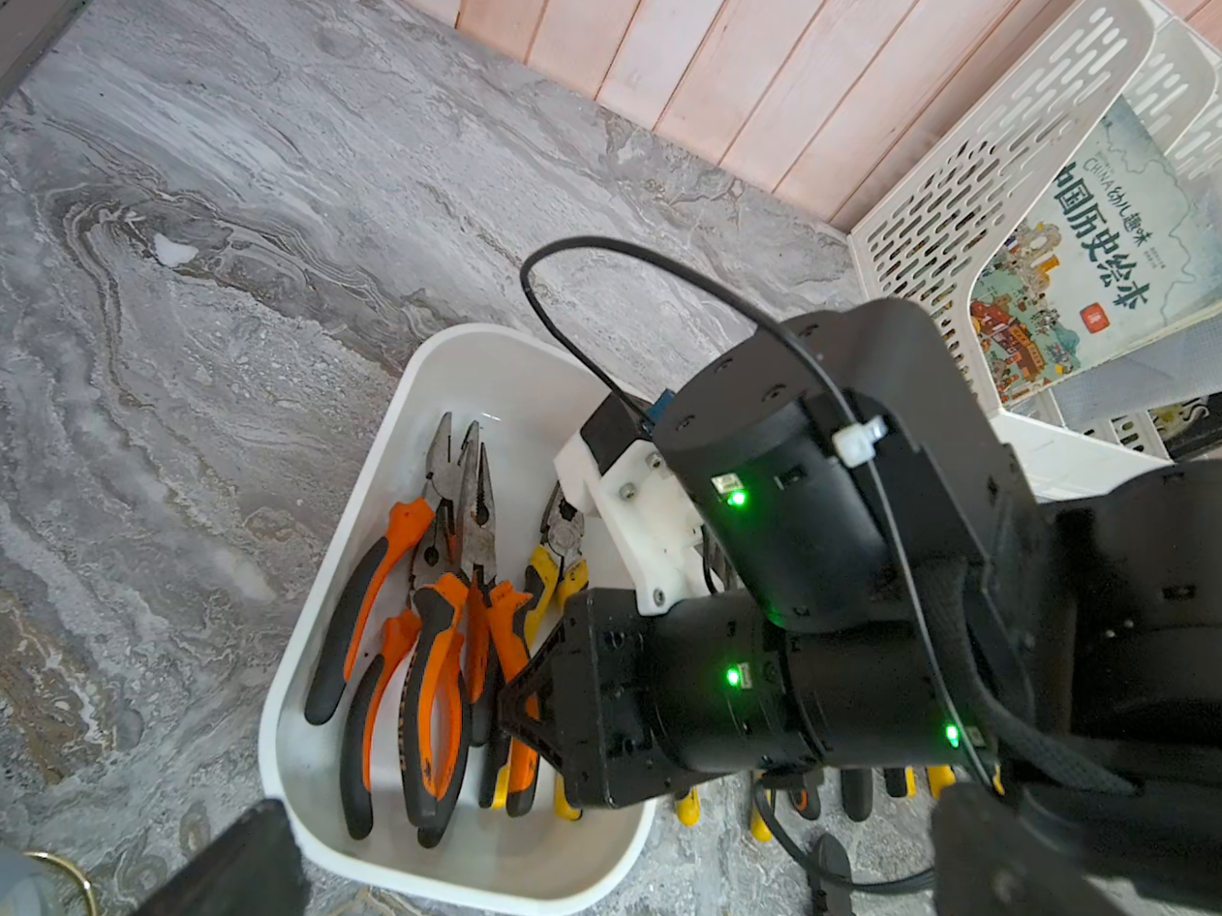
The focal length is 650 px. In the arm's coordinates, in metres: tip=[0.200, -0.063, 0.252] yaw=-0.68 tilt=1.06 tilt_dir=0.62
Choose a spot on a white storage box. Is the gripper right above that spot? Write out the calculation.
White storage box: at (512, 374)
Spot straight below the gripper: (378, 844)
Offset right in the image ≈ 0.032 m
Offset up in the image ≈ 0.223 m
Image right, in the arm's axes = (cos(yaw), sin(yaw)) = (cos(-0.68), sin(-0.68)) = (0.778, -0.629)
Image up, in the arm's axes = (-sin(yaw), cos(yaw)) = (0.629, 0.778)
Move = offset right · image right + offset up · image up = 0.032 · (0.778, -0.629) + 0.223 · (0.629, 0.778) = (0.165, 0.153) m
Target = tip + move = (0.200, -0.063) + (0.165, 0.153) = (0.365, 0.090) m
Distance to move = √(0.165² + 0.153²) = 0.225 m
Lined up (within 0.02 m)? 0.225 ≥ 0.02, so no
